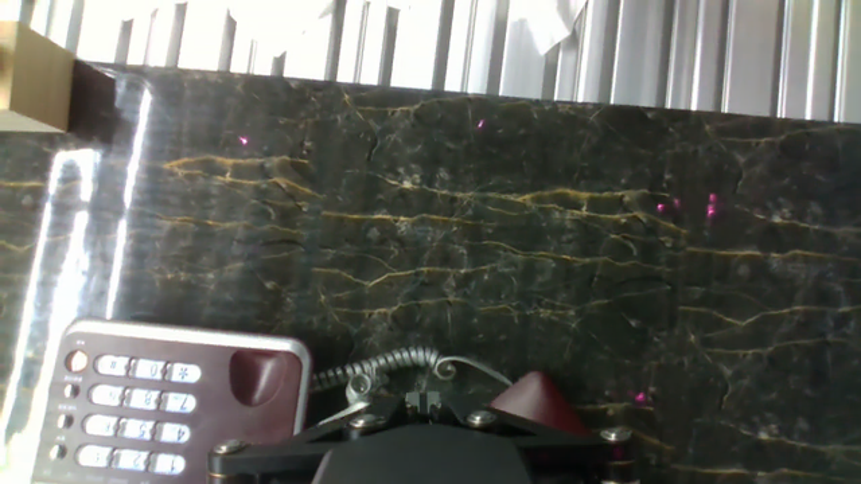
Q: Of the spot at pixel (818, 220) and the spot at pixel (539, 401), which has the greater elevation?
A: The spot at pixel (539, 401)
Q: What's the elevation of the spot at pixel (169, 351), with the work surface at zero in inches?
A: About 1.7 inches
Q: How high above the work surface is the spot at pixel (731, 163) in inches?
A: About 0.0 inches
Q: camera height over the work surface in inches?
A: About 16.7 inches
